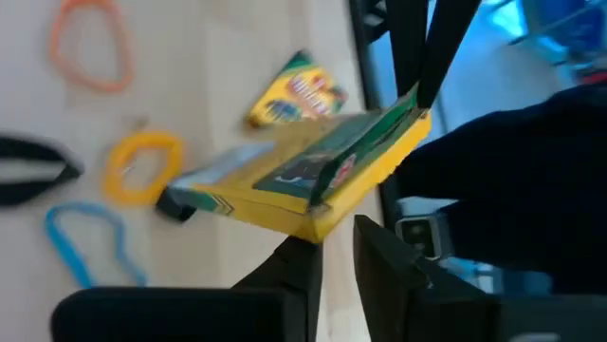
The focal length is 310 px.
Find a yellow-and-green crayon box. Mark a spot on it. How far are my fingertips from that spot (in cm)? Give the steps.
Where the fingertips would meet: at (334, 227), depth ≈ 11.0 cm
Yellow-and-green crayon box: at (287, 183), depth ≈ 9.5 cm
Forward = object depth - fingertip depth = 9.5 - 11.0 = -1.5 cm
Right of the fingertips ≈ -1.6 cm
Down from the fingertips ≈ -1.6 cm
Straight-line distance = √(forward² + right² + down²) = √((-1.5)² + (-1.6)² + (-1.6)²) = 2.7 cm
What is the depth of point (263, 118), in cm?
26.6
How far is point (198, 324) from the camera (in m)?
0.036
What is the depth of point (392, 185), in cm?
35.7
